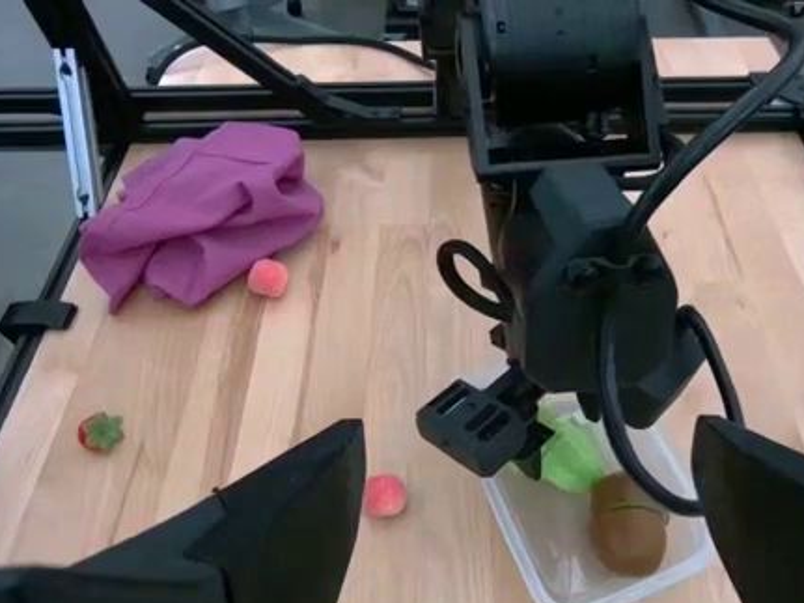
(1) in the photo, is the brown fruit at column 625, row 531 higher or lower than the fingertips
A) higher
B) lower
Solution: B)
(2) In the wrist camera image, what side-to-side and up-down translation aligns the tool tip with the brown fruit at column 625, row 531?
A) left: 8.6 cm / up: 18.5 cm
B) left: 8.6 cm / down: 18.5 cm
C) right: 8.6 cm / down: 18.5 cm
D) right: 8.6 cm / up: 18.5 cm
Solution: C)
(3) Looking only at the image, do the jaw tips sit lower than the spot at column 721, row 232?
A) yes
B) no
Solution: A)
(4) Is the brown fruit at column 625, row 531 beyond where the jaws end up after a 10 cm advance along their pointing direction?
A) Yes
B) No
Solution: A)
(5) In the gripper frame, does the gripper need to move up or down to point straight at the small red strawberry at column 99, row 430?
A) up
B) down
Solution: B)
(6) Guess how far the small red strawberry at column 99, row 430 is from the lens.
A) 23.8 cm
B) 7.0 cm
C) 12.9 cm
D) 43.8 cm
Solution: D)
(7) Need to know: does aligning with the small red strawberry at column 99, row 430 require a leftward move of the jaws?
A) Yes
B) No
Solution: A)
